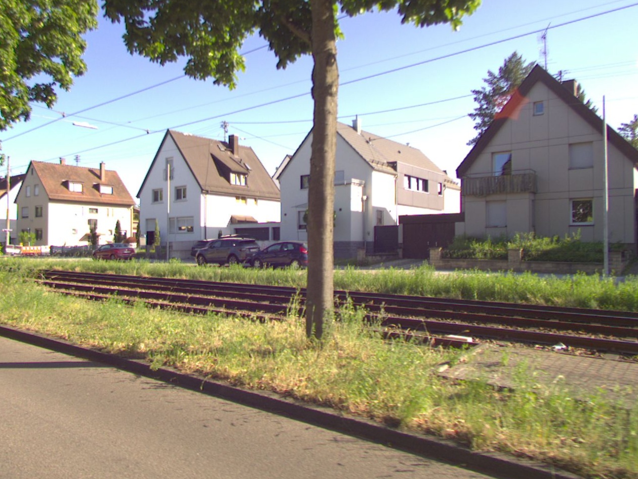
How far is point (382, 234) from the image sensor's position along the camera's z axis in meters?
33.9

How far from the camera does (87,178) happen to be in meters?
67.7

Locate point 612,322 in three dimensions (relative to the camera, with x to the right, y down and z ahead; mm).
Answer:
(5820, 1604, 10922)

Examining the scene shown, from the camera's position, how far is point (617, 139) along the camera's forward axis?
86.4 feet

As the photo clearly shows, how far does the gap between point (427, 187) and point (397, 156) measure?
359cm

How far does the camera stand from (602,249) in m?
23.4

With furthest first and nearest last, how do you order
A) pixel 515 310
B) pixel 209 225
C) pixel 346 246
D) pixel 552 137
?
pixel 209 225 → pixel 346 246 → pixel 552 137 → pixel 515 310

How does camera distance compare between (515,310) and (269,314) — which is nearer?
(269,314)

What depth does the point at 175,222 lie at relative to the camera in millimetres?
45499

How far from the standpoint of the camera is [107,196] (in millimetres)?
67154

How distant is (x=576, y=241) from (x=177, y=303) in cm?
1906

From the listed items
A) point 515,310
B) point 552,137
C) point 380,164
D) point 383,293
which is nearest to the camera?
point 515,310

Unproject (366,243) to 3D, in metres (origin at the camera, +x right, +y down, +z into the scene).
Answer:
(3.06, 0.23, 34.21)

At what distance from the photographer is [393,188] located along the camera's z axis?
3666 centimetres

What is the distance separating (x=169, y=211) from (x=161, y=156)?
17.6 ft

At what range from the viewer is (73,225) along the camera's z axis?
62226 mm

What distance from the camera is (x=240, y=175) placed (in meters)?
47.7

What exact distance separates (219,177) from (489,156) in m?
25.8

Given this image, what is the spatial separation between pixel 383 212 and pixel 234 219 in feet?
56.3

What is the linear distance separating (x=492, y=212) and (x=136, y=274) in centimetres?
1923

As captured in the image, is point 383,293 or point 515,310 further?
point 383,293

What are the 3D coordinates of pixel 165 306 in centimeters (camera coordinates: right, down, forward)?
(-398, 168, 1274)

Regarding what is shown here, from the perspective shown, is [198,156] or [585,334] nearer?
[585,334]
